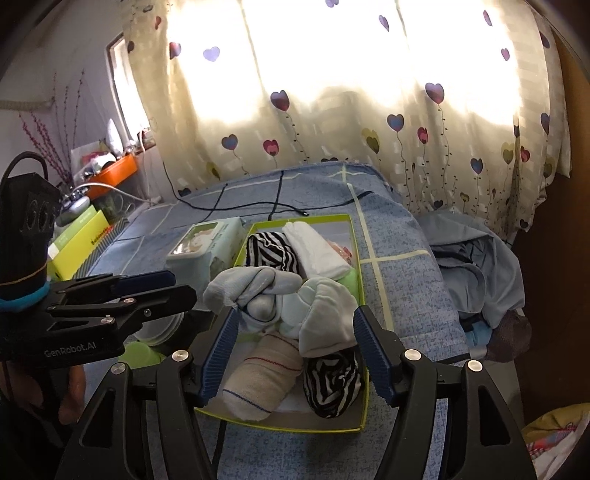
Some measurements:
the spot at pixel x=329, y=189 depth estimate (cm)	45
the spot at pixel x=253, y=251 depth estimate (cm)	26
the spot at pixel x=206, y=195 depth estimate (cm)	59
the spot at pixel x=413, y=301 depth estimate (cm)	23
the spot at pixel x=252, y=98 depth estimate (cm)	51
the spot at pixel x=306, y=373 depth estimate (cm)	18
